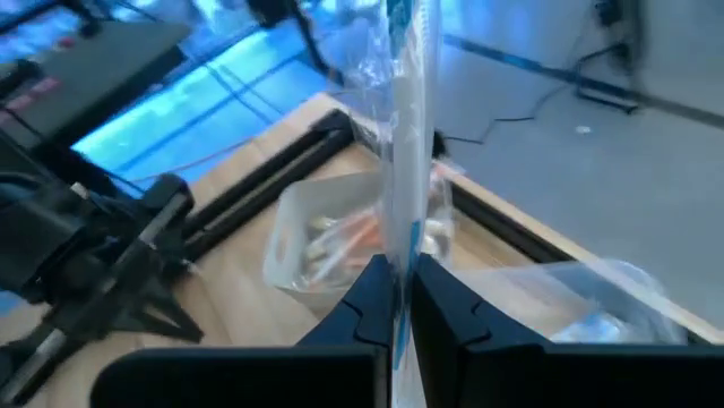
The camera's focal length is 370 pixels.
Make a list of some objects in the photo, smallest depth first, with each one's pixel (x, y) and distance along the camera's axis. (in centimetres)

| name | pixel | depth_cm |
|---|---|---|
| clear plastic container | [571, 302] | 34.1 |
| white plastic bin | [336, 197] | 45.2 |

